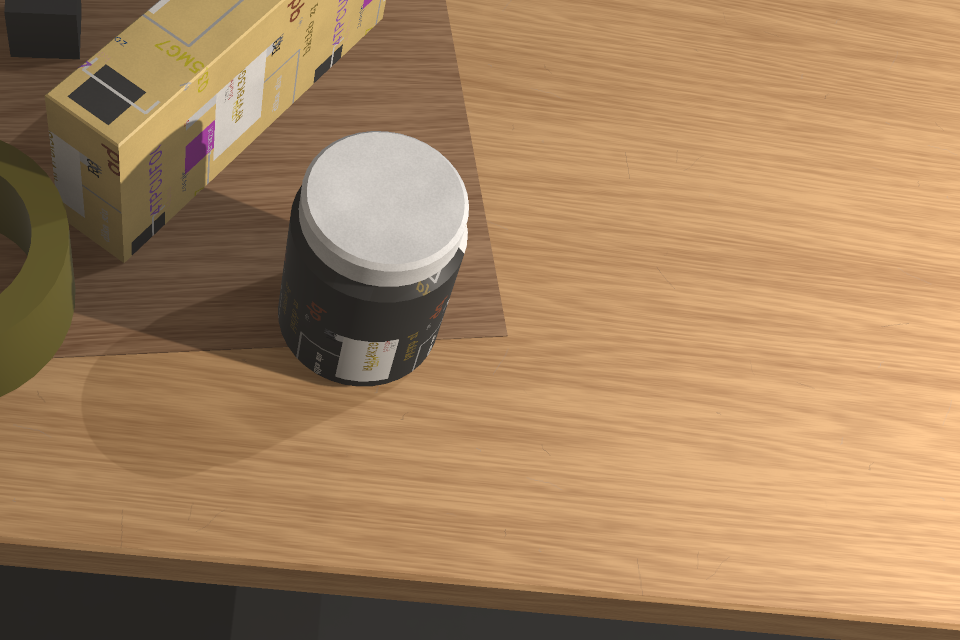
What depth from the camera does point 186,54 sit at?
57.3cm

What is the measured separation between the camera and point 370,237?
0.533 m

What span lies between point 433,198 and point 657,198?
0.177m

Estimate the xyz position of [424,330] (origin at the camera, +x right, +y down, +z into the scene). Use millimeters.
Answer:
(-22, 4, 580)

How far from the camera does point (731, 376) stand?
649 mm

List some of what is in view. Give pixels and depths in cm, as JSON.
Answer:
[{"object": "cube", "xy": [44, 28], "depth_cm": 64.6}]

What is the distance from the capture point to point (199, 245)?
630 mm

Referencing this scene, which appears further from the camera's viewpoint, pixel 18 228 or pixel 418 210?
pixel 18 228

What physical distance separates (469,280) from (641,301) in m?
0.080

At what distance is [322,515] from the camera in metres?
0.579

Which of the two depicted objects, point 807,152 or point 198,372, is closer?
point 198,372

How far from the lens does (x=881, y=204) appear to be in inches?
28.17

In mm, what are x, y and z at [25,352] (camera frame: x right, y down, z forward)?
(-178, 13, 564)

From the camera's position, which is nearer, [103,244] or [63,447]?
[63,447]

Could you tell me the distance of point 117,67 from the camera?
563 mm

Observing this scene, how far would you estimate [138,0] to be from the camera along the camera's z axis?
69.0cm

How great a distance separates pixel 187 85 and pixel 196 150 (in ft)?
0.164

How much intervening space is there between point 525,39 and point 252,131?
15.6 centimetres
